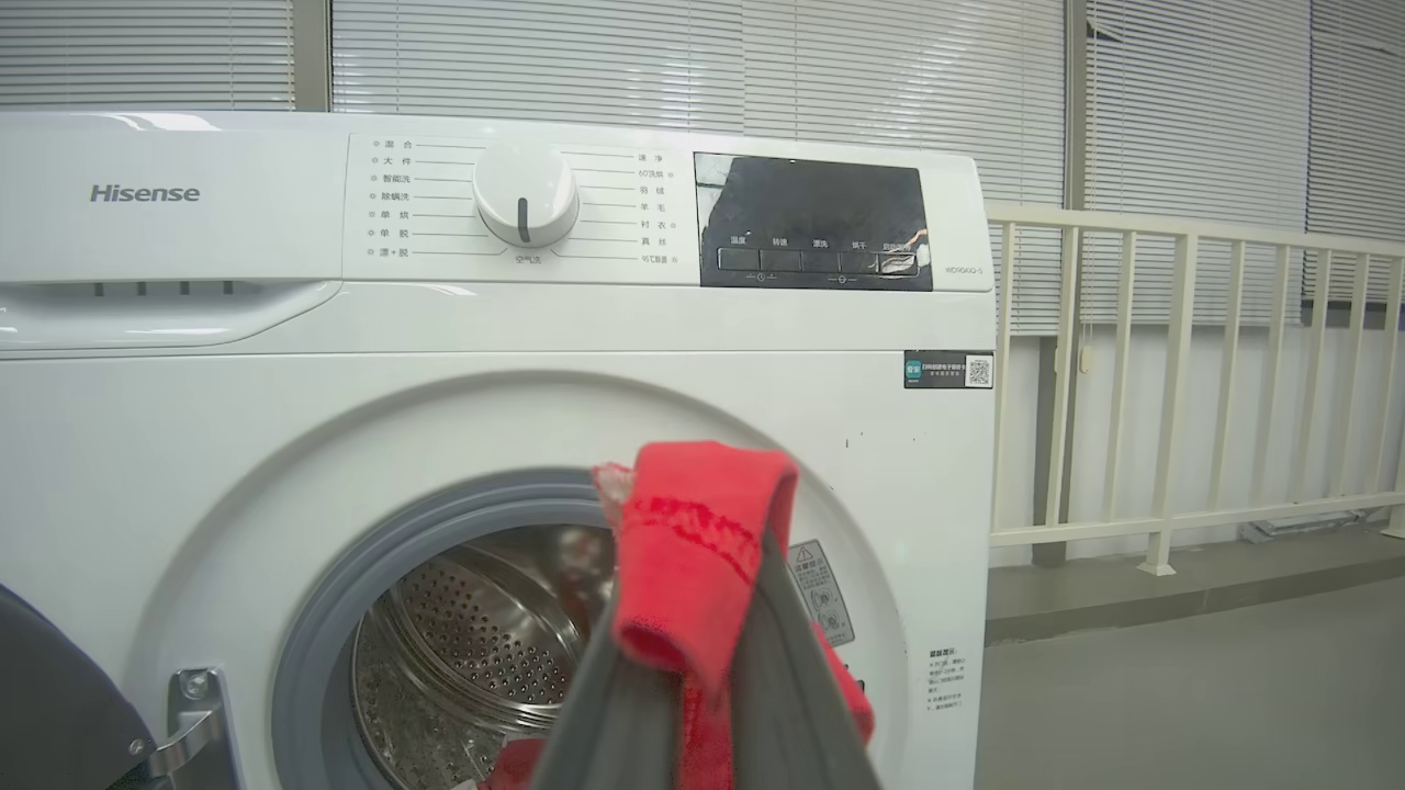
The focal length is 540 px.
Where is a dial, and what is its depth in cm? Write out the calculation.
Location: (524, 179)
Edge pixels: (526, 143), (526, 246)
Apparent size = 246 - 143 = 103 px
Physical size ≈ 5.5 cm
Depth = focal length · physical size / apparent size = 540 · 5.5 / 103 = 28.8 cm
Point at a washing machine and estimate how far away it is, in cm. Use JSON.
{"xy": [363, 316], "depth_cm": 28.1}
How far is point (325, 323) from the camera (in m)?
0.277
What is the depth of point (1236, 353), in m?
1.501
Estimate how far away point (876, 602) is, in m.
0.368
